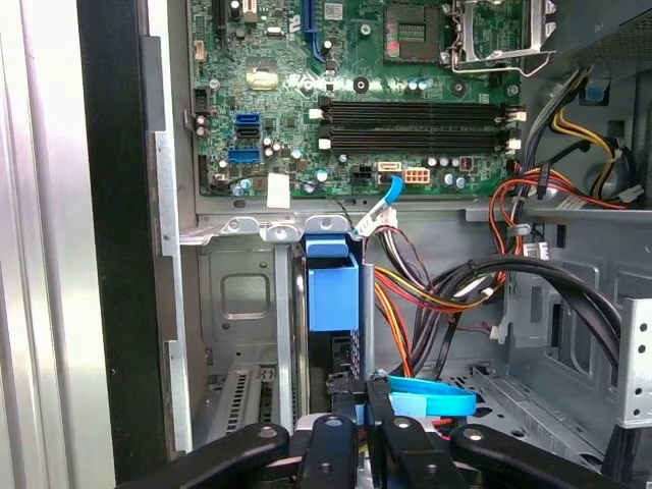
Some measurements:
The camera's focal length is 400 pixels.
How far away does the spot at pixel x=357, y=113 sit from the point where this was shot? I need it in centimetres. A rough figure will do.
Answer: Maybe 30 cm.
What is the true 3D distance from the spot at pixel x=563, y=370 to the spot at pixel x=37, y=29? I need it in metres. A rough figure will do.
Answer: Roughly 0.44 m in a straight line.
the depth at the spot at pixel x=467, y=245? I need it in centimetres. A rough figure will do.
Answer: 34 cm or so.
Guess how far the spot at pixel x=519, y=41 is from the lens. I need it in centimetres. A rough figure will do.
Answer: About 31 cm.
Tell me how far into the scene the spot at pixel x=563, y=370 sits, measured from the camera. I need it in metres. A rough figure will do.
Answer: Its depth is about 0.27 m.
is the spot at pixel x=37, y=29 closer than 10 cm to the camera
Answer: No.
